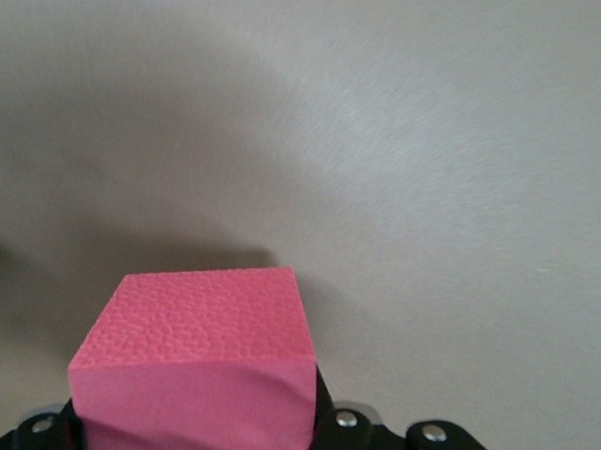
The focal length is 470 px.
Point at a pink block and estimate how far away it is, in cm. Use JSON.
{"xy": [192, 374], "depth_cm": 11.5}
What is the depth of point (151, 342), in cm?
12.5
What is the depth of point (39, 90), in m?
0.17
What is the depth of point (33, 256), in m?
0.18
